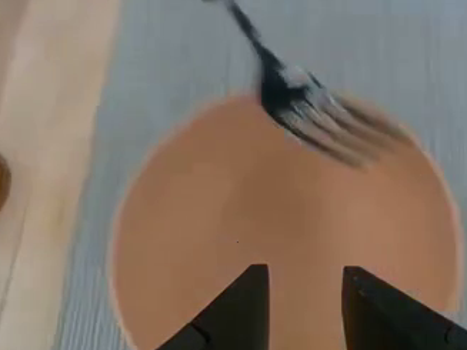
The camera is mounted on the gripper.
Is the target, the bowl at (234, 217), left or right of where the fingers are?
left
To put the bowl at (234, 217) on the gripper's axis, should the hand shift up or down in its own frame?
down
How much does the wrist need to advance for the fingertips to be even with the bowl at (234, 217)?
15.4 cm
